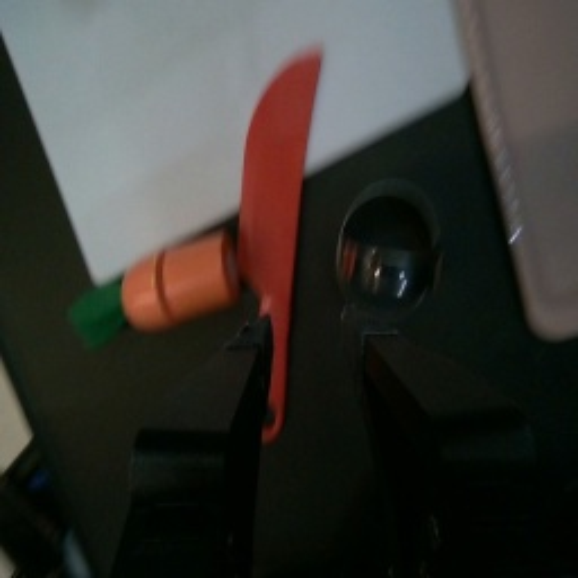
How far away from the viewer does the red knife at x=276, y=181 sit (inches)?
9.3 inches.
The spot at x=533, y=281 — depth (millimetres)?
238 millimetres.
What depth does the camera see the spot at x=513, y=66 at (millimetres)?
236 millimetres.
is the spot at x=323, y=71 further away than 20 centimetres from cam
Yes.
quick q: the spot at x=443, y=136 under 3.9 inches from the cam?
No.
